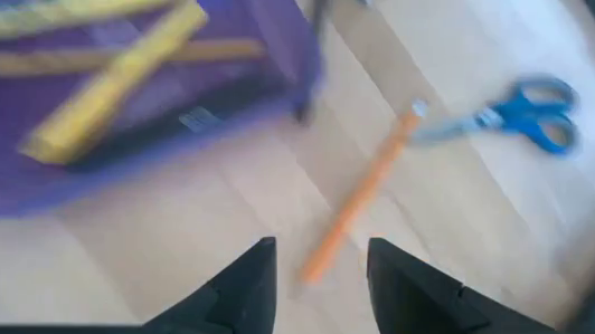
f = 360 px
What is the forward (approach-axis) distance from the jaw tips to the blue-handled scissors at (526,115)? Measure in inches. About 9.4 inches, forward only.
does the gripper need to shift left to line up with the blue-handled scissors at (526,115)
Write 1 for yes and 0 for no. 0
